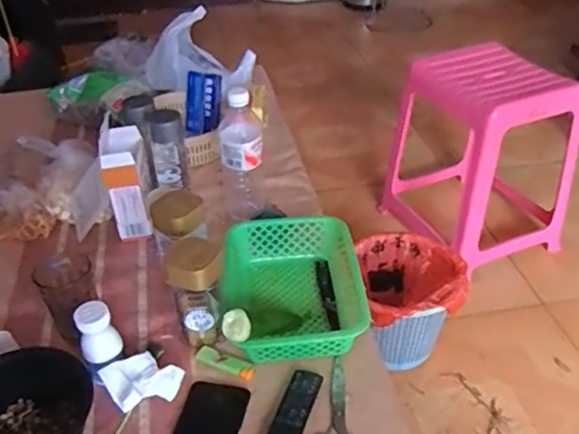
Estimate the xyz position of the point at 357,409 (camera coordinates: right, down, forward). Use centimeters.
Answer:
(8.1, 22.9, 68.8)

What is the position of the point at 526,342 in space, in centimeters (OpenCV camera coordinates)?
(53.0, 28.3, 131.6)

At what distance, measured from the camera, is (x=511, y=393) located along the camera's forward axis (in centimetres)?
121.0

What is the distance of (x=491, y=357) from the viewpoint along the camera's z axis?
1285 mm

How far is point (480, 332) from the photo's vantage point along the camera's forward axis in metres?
1.337

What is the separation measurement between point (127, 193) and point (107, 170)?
1.99 inches

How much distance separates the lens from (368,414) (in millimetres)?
681

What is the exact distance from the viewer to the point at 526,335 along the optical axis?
4.374ft

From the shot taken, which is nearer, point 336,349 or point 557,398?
point 336,349

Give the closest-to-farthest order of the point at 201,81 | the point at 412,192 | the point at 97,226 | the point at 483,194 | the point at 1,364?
the point at 1,364 < the point at 97,226 < the point at 201,81 < the point at 483,194 < the point at 412,192

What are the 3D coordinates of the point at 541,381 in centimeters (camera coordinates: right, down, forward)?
(52.9, 34.8, 123.3)

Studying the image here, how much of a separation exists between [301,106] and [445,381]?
47.25 inches

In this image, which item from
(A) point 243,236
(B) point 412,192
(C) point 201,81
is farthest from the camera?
(B) point 412,192

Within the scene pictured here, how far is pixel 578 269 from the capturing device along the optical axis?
1.460 metres

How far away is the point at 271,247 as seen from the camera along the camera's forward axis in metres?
0.896

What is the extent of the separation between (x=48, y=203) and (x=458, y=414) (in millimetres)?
877

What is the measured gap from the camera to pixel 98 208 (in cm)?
93.2

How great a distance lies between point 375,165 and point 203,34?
48.26 inches

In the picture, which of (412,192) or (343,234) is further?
(412,192)

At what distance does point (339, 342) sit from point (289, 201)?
14.56 inches

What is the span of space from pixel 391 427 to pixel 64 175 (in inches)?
27.33

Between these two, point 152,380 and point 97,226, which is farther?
point 97,226

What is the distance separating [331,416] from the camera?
676 millimetres
